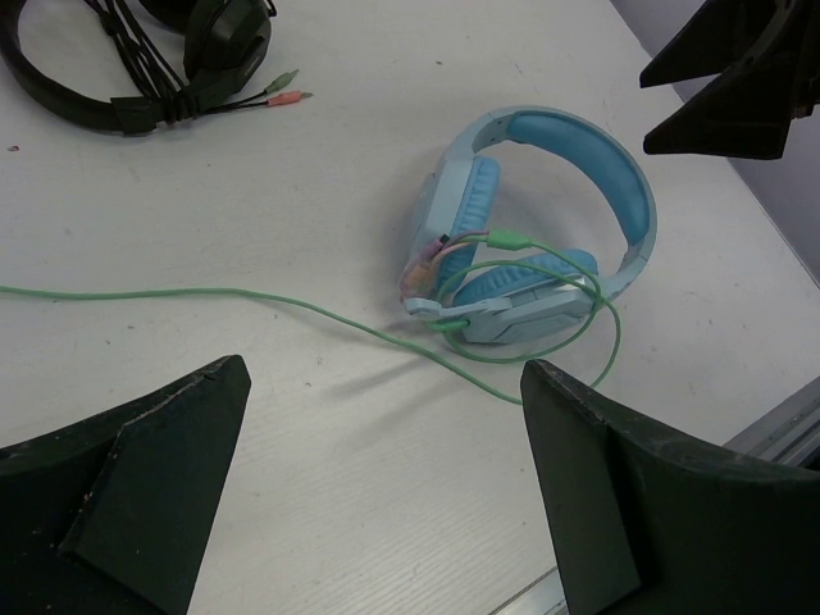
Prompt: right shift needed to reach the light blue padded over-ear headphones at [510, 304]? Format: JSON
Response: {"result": true}

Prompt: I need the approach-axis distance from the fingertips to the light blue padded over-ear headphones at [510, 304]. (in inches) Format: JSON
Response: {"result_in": 6.1}

